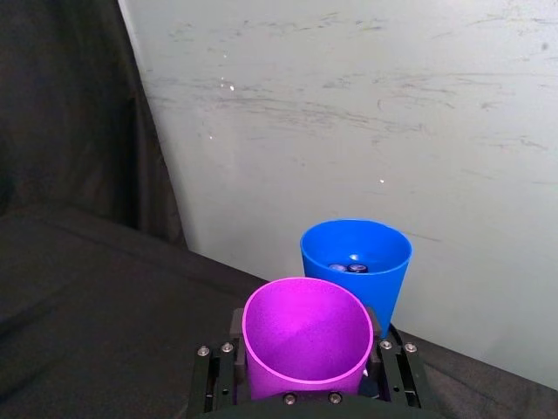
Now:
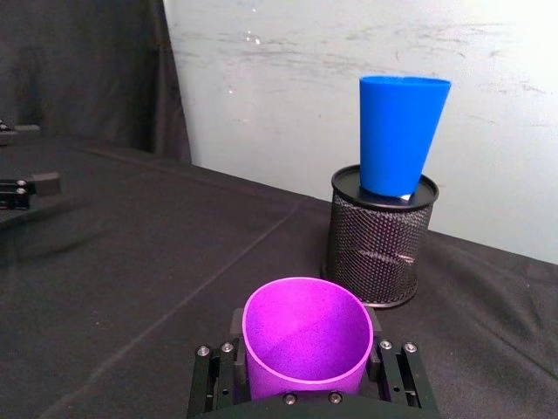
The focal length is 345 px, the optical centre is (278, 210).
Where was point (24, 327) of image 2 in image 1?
out of view
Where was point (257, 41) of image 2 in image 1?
[232, 88]
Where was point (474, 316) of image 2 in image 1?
out of view
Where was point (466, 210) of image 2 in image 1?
[468, 267]
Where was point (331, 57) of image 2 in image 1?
[309, 105]
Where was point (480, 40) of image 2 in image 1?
[469, 91]
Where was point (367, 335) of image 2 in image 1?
on the gripper
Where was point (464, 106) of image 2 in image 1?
[456, 159]
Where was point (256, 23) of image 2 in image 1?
[229, 69]
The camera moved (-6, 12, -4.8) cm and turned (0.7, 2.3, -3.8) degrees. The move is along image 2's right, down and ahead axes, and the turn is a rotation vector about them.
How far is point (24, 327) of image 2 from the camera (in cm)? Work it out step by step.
Same point in image 1: out of view, so can't triangulate
Depth by eye ≈ 26.3 cm
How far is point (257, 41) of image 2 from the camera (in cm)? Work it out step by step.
Same point in image 1: (232, 88)
Lens distortion: small
Corrected for the turn = (232, 88) rotated by (-0.7, -2.3, 3.8) degrees = (226, 89)
Parallax in y = 89 − 41 = 48 px
Pixels from centre = 89 − 210 = -121 px
Depth = (focal length × move down − pixels from centre × move ahead) / parallax = (345 × 12 − (-121) × (-4.8)) / 48 = (4140 − 580.8) / 48 = 3559.2 / 48 = 74.1 cm
